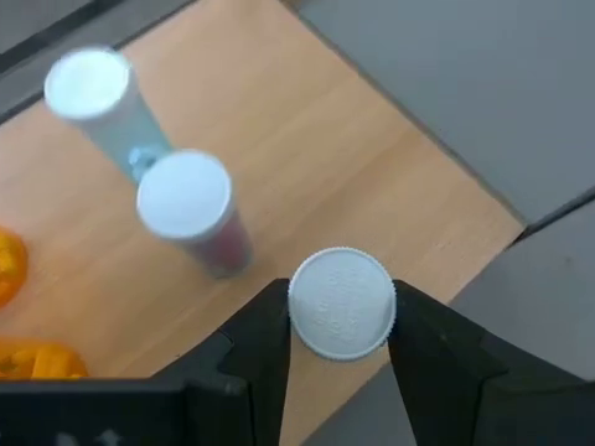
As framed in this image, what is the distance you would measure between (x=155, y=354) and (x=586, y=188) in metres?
0.238

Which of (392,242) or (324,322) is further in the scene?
(392,242)

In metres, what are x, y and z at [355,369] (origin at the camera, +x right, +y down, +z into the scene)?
(0.022, 0.057, 0.155)

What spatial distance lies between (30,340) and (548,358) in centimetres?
23.4

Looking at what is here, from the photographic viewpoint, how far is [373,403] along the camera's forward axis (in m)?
0.191

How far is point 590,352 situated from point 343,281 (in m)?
0.174

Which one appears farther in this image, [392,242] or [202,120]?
[202,120]

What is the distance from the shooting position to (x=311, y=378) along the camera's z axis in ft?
0.504

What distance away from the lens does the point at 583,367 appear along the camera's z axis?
193mm

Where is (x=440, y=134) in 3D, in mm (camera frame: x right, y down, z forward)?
(86, -53, 239)

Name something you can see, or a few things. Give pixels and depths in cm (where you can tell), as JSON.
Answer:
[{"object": "small pink bottle", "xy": [342, 304], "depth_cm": 9.4}, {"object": "clear bottle", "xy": [101, 102]}]

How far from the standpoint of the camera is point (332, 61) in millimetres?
203

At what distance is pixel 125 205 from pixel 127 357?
0.064m

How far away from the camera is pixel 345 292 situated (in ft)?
0.312

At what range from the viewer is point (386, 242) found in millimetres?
171

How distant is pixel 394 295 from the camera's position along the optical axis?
9.5 centimetres

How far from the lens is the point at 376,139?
0.617 ft

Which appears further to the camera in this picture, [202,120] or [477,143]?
[477,143]
